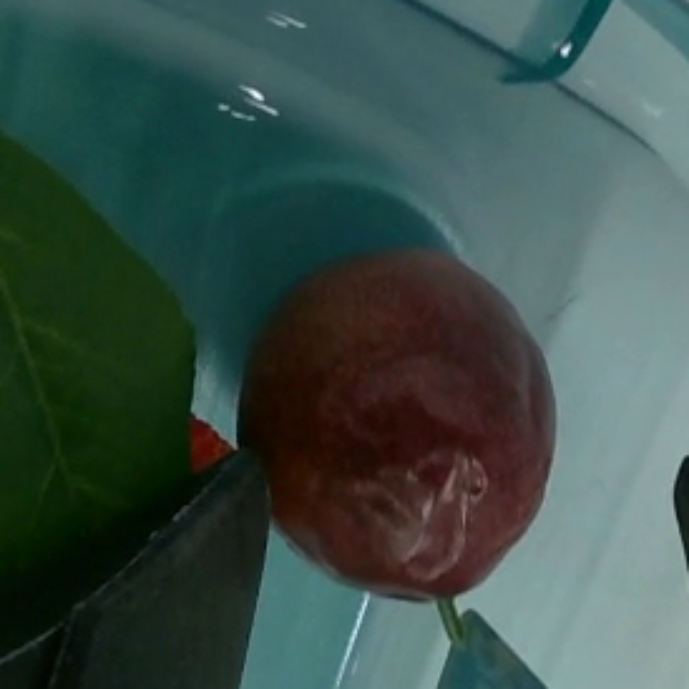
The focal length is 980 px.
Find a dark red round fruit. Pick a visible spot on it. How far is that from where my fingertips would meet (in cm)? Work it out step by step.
Where the fingertips would meet: pixel (479, 486), depth: about 14.9 cm
Dark red round fruit: pixel (396, 385), depth: about 15.8 cm
Ahead = object depth - fingertip depth = 15.8 - 14.9 = 0.9 cm
Right of the fingertips: about -1.3 cm
Down from the fingertips: about -1.5 cm
Distance = sqrt(ahead^2 + right^2 + down^2) = sqrt(0.9^2 + (-1.3)^2 + (-1.5)^2) = 2.2 cm
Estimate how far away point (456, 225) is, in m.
0.21
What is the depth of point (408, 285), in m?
0.17
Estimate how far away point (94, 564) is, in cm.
10.0
